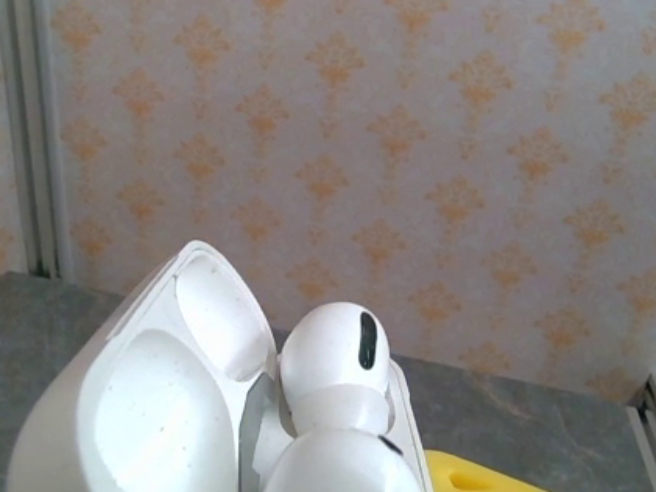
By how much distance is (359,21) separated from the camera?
590 mm

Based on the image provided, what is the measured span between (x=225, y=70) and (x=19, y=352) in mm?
347

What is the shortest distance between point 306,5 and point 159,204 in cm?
28.2

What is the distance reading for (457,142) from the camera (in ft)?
2.014

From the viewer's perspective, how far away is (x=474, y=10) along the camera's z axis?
56.4 centimetres

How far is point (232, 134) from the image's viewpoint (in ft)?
2.173

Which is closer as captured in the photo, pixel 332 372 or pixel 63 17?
pixel 332 372

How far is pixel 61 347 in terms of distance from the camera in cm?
59.9

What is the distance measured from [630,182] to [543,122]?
10.4 centimetres

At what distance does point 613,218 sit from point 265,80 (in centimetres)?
37.7

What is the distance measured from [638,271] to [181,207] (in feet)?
1.642

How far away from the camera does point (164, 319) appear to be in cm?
7.1

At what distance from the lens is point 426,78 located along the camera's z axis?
59.7 cm

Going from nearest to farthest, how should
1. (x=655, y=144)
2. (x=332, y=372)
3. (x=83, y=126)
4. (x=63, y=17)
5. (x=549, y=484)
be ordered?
(x=332, y=372)
(x=549, y=484)
(x=655, y=144)
(x=63, y=17)
(x=83, y=126)

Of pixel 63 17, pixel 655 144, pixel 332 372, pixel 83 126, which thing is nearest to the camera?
pixel 332 372

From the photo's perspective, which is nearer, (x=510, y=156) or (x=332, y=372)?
(x=332, y=372)

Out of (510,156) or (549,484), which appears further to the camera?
(510,156)

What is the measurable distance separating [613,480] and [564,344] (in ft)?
0.605

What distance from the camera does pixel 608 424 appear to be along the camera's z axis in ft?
1.906

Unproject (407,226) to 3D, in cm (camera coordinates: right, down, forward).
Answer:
(8.5, -2.1, 66.0)

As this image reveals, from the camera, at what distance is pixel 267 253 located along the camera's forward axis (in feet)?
2.327

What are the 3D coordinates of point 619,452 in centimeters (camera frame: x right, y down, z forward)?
(26.3, 18.6, 54.6)

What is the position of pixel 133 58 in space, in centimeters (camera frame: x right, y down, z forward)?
(-20.7, -20.0, 65.3)
